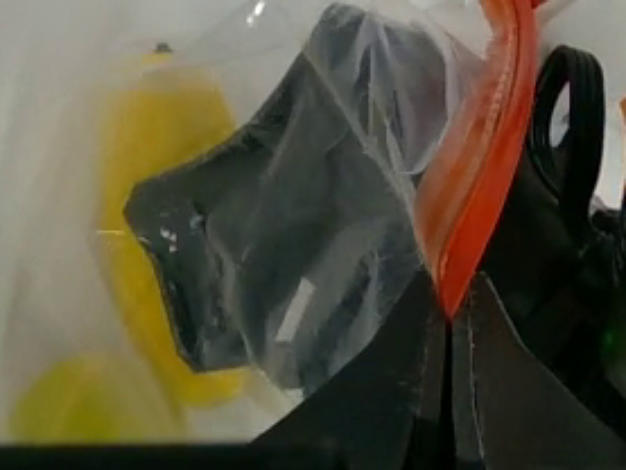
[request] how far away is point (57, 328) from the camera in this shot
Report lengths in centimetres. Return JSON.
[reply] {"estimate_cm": 31.1}
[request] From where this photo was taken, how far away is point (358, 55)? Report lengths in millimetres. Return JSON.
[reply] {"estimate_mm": 201}
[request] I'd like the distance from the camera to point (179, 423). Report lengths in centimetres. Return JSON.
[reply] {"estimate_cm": 33.2}
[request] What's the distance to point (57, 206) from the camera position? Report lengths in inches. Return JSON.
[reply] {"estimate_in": 12.4}
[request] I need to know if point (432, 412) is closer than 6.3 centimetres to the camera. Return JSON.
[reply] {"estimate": false}
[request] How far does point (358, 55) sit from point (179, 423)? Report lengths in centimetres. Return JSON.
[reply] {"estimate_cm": 17.9}
